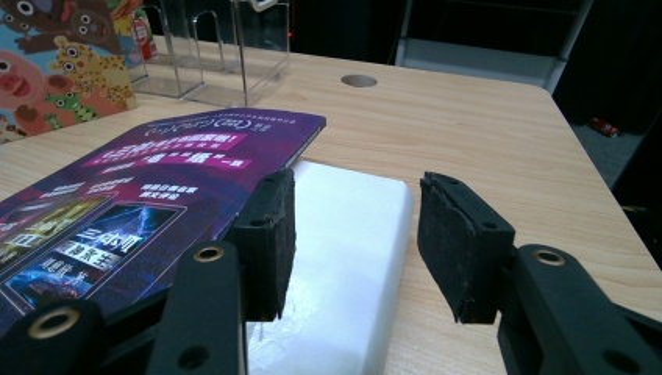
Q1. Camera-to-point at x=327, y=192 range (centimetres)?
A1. 19.7 cm from the camera.

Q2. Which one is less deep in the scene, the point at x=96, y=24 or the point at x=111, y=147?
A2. That would be the point at x=111, y=147.

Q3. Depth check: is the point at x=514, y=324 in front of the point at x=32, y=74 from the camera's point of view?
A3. Yes.

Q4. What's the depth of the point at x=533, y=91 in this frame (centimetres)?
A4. Roughly 46.1 cm from the viewpoint.

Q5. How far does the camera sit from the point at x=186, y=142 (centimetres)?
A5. Somewhere near 22.7 cm.

